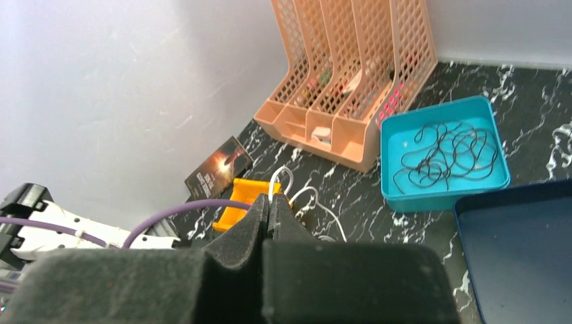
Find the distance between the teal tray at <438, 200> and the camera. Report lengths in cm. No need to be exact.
I'd say 46 cm.

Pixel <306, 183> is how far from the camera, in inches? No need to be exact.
Around 26 in.

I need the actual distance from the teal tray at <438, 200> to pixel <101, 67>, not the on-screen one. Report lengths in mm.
Estimated: 765 mm.

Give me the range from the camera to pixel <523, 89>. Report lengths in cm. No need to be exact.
Close to 53 cm.

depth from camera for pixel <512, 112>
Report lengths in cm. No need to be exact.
52 cm.

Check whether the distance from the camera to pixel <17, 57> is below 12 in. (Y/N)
N

